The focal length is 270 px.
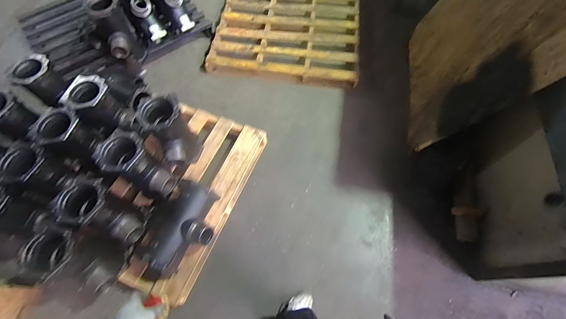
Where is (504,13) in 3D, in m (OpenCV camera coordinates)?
(1.082, -0.711, 1.324)

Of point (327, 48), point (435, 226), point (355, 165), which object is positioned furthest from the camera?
point (327, 48)

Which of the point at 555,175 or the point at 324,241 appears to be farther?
the point at 324,241

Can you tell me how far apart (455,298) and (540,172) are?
69.4cm

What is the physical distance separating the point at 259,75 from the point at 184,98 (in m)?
0.558

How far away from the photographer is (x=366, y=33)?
90.96 inches

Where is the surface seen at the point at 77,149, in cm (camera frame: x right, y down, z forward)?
(-101.3, -4.7, 133.9)

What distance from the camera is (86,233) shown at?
1.197m

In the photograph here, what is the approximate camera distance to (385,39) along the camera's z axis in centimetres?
221.1

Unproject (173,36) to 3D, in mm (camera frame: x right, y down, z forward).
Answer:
(-781, -880, 1944)

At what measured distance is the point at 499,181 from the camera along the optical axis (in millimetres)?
1316

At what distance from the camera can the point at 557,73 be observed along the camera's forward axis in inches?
39.70

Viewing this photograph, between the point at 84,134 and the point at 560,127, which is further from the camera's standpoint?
the point at 84,134

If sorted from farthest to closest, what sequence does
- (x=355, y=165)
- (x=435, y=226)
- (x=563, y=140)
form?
(x=355, y=165), (x=435, y=226), (x=563, y=140)

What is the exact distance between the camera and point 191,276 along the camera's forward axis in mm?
1341

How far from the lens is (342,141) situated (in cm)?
181.7

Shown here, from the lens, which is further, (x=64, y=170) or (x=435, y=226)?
(x=435, y=226)

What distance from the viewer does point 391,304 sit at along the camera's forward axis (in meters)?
1.331

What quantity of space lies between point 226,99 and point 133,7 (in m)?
0.791

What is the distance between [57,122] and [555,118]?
219.6 cm

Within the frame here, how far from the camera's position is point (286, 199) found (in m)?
1.573

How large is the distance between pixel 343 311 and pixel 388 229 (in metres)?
0.493

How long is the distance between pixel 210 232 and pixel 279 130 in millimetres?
839
